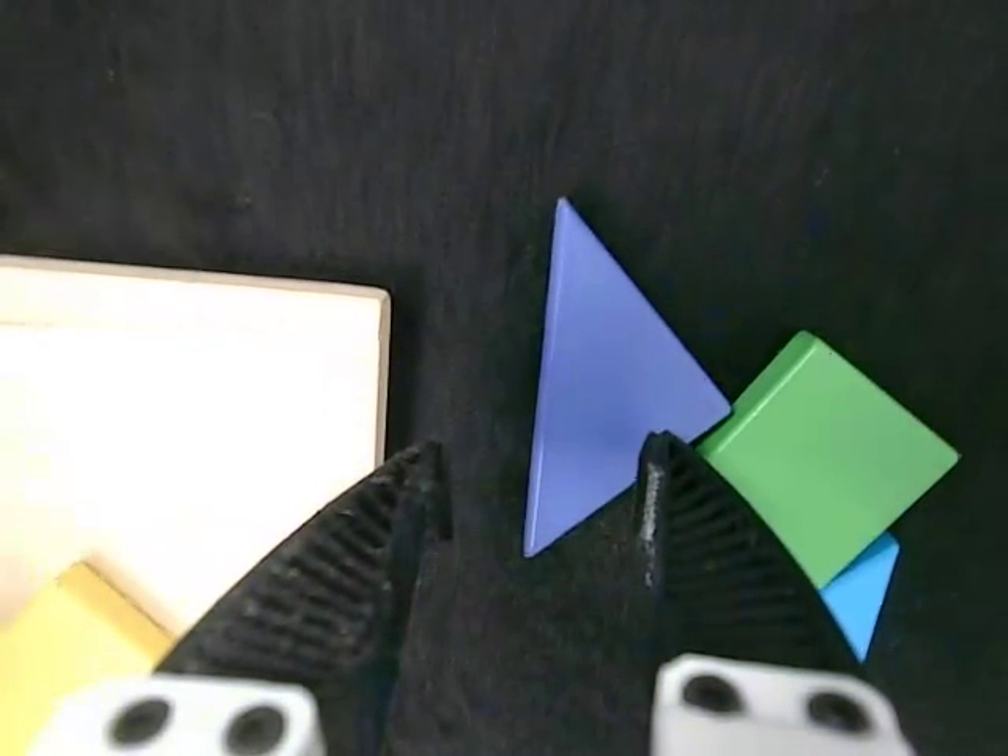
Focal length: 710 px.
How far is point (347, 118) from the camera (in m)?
0.12
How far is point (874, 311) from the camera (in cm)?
12.8
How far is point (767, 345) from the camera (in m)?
0.13
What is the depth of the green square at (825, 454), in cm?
12.9
